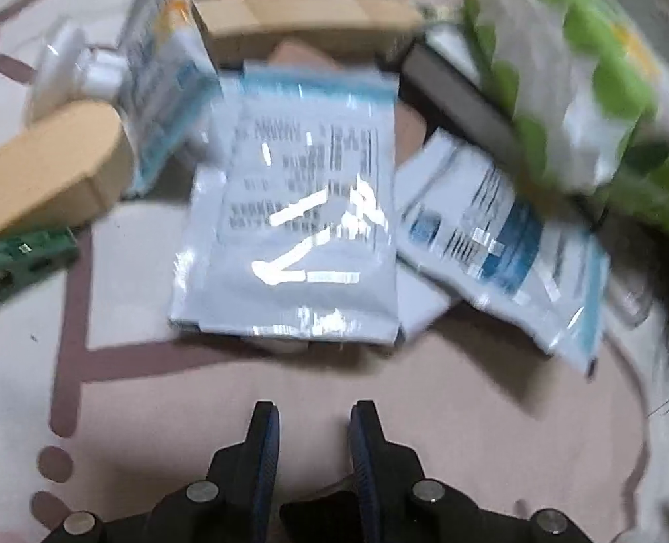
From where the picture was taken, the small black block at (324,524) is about 10.8 cm away.
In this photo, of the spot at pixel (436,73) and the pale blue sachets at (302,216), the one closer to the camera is the pale blue sachets at (302,216).
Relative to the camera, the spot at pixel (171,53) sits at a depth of 11.3 cm.
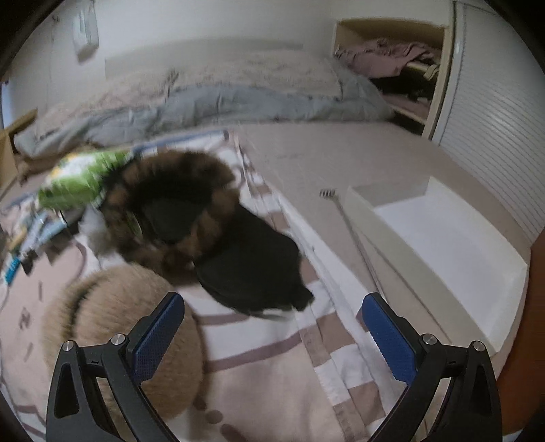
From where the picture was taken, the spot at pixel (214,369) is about 14.6 cm away.
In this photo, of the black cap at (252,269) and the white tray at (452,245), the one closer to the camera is the black cap.
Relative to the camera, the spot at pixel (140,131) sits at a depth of 55.2 cm.
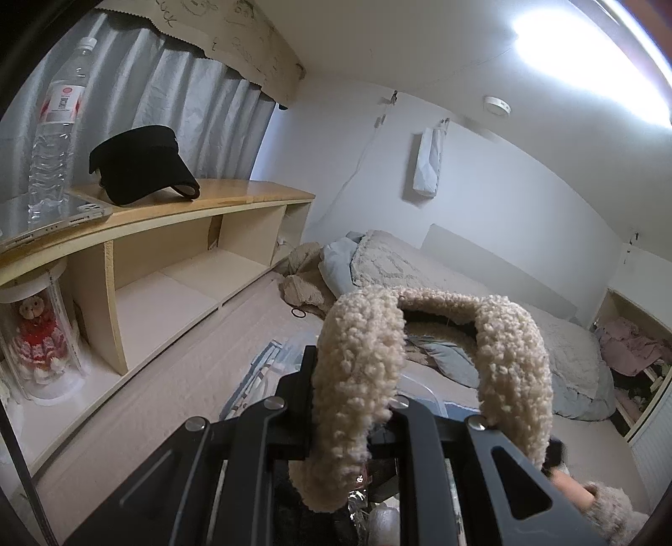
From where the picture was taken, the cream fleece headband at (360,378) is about 7.5 cm away.
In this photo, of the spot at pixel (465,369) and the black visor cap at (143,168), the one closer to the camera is the black visor cap at (143,168).
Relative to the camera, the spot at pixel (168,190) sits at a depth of 38.4 cm.
